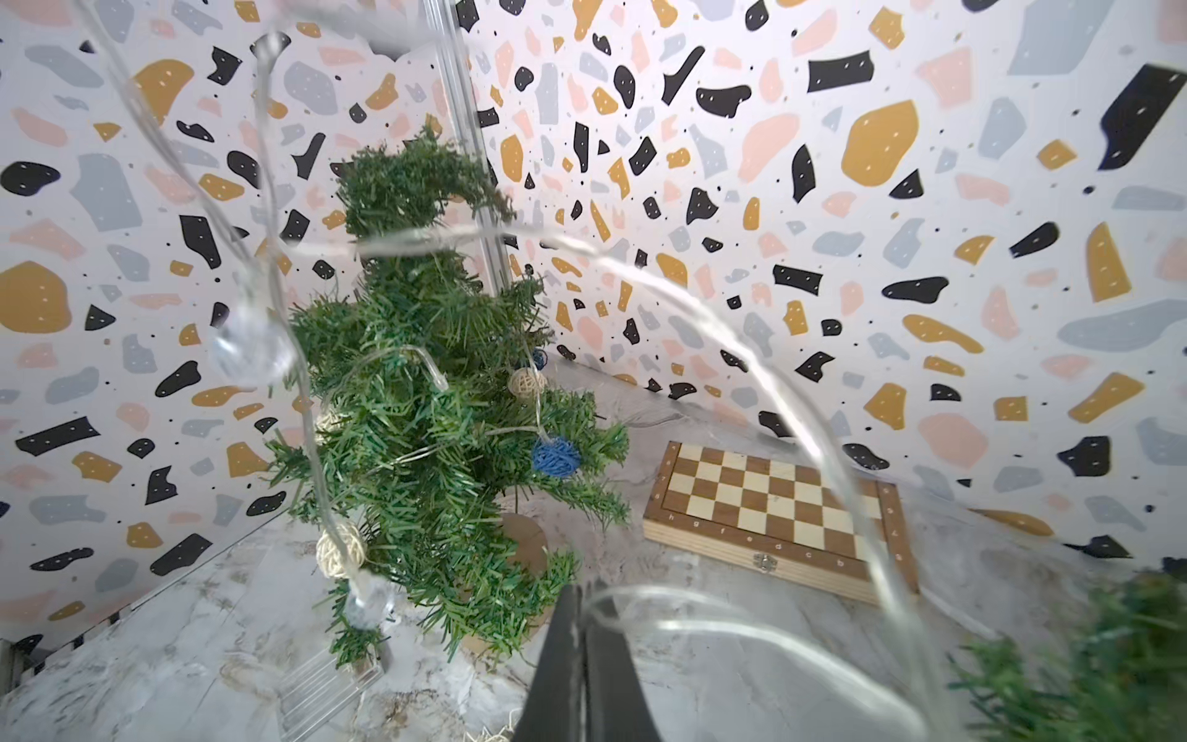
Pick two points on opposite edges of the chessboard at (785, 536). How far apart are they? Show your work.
Physical span ≈ 12.3 cm
Edge pixels: (774, 575), (805, 466)
Span in the image = √((805 - 774)² + (575 - 466)²) = 113 px
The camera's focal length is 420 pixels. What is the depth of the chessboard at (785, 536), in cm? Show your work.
Depth = focal length · physical span / span in the image = 420 · 12.3 / 113 = 45.7 cm
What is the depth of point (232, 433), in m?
0.56
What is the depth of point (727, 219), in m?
0.50
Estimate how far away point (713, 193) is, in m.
0.49
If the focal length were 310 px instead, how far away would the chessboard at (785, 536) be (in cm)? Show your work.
Depth = focal length · physical span / span in the image = 310 · 12.3 / 113 = 33.7 cm
